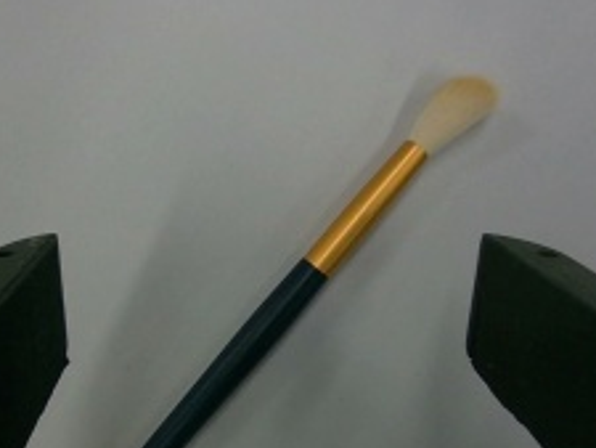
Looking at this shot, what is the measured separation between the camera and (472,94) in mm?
142

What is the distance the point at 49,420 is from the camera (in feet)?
0.43

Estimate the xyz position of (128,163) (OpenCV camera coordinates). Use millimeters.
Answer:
(-41, -15, 136)

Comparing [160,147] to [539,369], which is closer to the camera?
[539,369]

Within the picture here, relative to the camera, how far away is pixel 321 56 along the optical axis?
0.460 feet

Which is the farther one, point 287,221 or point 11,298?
point 287,221

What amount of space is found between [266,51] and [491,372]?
3.41 inches

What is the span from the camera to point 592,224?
0.469ft

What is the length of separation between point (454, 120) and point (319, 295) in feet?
0.17

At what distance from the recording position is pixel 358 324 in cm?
13.8

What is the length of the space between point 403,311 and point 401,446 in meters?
0.03

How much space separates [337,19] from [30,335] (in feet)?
0.33

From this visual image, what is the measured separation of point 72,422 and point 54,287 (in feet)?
0.19

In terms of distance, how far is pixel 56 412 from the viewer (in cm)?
13.2

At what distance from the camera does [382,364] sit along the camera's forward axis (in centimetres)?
13.8

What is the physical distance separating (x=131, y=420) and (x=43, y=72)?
8.7 centimetres

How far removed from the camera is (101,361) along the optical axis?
0.437 ft

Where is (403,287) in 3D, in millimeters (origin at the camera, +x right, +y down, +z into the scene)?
(24, 15, 139)

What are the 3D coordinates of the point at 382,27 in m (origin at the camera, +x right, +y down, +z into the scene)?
(0.020, -0.047, 0.141)

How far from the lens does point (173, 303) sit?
0.14 m

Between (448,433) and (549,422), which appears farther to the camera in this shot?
(448,433)
